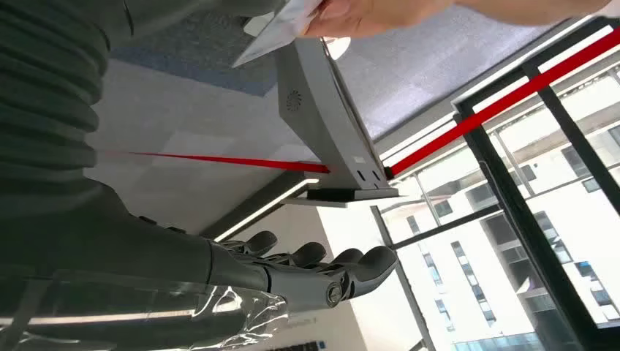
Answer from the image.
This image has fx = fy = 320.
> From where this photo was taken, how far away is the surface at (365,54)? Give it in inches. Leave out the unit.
88.0
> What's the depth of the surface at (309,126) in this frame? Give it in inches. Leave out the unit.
51.0
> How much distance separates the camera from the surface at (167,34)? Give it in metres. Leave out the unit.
1.526
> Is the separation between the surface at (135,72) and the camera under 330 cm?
yes
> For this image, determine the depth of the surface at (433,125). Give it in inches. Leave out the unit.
142.6
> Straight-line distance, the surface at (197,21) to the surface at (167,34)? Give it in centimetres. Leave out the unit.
16.3
